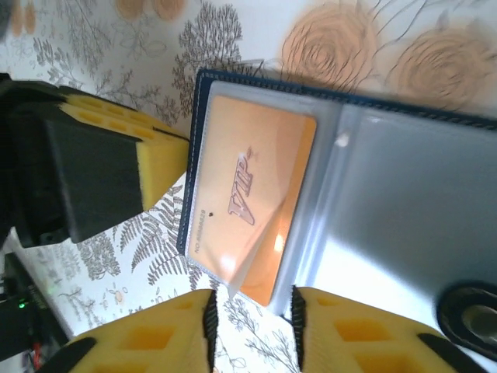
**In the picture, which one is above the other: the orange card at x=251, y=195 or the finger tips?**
The orange card at x=251, y=195

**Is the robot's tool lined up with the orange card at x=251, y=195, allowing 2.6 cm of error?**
Yes

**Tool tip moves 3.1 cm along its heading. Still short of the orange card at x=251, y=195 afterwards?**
Yes

